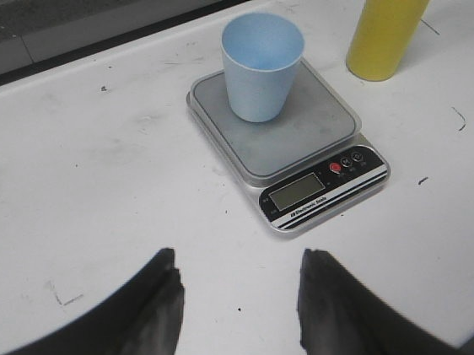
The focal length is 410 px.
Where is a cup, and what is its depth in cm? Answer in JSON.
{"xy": [261, 42], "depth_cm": 40.6}
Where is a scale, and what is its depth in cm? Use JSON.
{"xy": [304, 164], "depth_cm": 41.5}
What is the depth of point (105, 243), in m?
0.387
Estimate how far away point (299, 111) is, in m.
0.437
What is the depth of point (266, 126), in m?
0.424
